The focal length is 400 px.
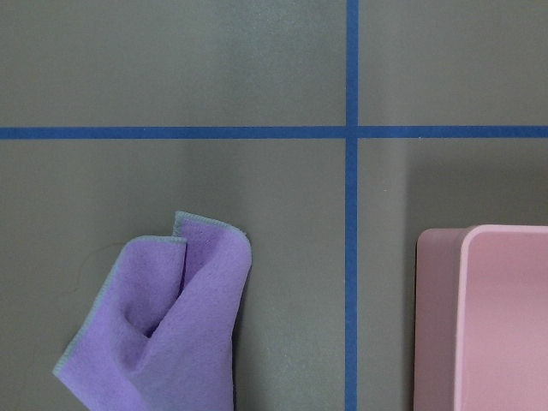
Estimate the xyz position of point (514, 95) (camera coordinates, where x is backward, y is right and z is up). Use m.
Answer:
(-0.323, 0.196, 0.089)

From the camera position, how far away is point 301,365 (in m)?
0.33

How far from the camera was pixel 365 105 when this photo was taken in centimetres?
32.6

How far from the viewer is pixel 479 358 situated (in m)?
0.32

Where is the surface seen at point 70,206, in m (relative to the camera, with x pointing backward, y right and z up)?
(-0.332, -0.171, -0.002)

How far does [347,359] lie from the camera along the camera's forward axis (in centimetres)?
32.8

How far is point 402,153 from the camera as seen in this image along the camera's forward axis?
326mm

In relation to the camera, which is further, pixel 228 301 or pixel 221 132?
pixel 221 132

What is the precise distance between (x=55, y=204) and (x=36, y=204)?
0.02 m

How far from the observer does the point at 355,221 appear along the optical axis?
0.33 m

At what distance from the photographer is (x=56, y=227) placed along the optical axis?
332 mm

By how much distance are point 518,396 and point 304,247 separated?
213mm

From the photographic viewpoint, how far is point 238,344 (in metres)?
0.33

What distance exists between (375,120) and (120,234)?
232 millimetres

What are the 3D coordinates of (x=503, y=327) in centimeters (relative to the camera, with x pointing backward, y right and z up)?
(-32.2, 18.6, -10.1)

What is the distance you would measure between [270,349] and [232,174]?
0.491ft

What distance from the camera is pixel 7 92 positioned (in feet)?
1.09

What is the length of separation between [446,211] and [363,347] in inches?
5.18

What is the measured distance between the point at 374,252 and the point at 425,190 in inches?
2.58

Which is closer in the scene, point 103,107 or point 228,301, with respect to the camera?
point 228,301

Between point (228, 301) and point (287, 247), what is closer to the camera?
point (228, 301)
